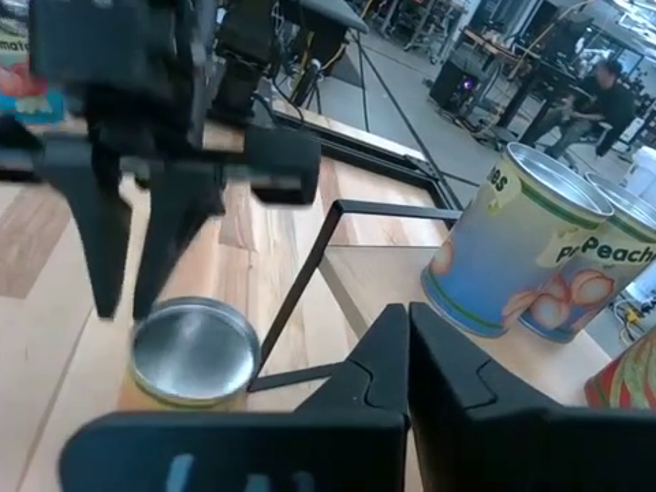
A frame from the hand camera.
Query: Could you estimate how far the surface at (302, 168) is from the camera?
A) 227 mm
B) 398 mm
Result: A) 227 mm
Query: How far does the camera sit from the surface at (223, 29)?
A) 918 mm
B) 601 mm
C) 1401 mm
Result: B) 601 mm
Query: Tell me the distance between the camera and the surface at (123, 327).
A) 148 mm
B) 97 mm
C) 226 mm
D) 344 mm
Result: D) 344 mm
